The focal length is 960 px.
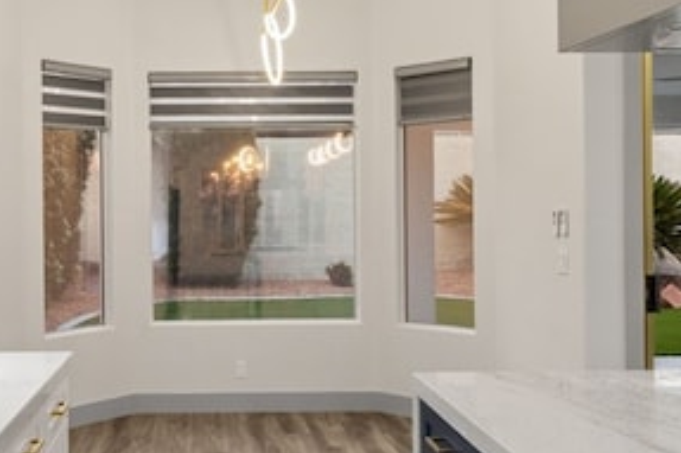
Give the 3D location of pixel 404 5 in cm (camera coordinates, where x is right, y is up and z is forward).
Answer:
(39, 140, 617)

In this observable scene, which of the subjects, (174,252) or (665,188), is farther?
(174,252)

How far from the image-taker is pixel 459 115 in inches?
236

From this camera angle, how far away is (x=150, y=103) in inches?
242

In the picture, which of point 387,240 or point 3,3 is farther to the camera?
point 387,240

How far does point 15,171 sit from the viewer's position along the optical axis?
519cm

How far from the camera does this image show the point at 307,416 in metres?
6.20

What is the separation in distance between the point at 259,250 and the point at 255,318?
458mm

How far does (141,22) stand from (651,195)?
3298 mm

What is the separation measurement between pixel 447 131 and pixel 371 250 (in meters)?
0.91

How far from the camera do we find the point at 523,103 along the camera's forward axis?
207 inches

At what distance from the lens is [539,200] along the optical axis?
16.6 feet

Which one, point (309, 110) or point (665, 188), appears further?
point (309, 110)

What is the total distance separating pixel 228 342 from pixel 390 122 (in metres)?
1.77

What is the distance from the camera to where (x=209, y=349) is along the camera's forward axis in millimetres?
6216

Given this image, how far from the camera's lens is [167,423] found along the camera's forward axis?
19.3 feet

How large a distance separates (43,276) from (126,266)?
2.13ft

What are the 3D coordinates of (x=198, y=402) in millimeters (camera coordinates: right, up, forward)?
(-931, -1146, 6192)

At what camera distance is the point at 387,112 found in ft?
20.6

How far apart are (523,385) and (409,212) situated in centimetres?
384

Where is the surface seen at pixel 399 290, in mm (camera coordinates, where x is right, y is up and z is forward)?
(368, -412, 6274)
